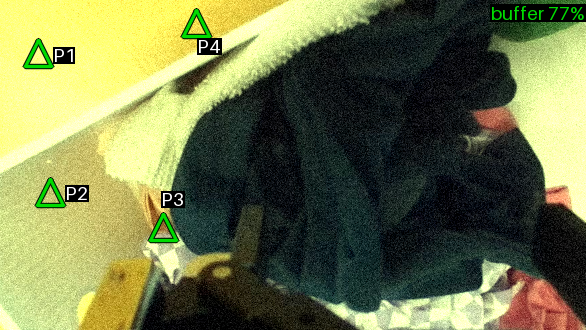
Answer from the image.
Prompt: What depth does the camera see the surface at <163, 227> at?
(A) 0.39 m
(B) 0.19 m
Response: A

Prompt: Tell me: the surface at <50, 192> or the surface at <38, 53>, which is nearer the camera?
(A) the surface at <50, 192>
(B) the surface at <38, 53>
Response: A

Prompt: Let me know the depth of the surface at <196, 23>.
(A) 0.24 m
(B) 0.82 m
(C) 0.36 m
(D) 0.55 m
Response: C

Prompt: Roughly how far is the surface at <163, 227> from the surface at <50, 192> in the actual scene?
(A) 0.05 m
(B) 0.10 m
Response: B

